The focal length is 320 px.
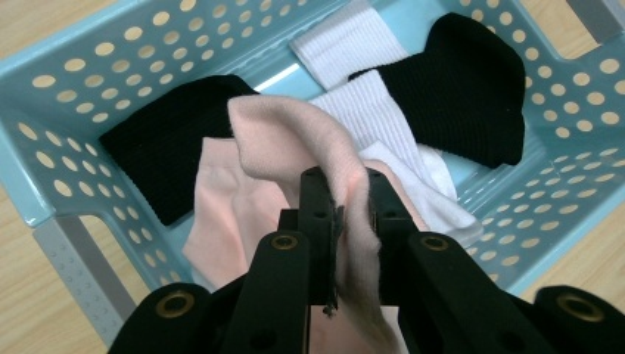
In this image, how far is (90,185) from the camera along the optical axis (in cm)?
16.2

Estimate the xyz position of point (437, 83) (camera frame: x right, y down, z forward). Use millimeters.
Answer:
(85, -65, 219)

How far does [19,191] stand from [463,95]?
246mm

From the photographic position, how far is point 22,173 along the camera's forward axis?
12.7 centimetres

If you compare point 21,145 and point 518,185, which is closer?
point 21,145

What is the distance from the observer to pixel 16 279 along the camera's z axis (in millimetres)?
196

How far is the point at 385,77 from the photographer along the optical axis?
217 millimetres

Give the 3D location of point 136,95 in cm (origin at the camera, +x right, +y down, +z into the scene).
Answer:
(-10.7, -5.0, 19.3)

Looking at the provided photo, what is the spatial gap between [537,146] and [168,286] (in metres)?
0.28

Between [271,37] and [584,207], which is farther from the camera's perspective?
[271,37]

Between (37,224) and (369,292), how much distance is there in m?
0.13

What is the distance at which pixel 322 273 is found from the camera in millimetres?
80

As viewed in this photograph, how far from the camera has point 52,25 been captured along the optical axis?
0.710 feet

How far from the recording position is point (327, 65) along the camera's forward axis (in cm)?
22.9

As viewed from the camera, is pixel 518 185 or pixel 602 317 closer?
pixel 602 317

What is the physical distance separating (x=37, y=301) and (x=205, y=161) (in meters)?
0.13

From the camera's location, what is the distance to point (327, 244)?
80mm
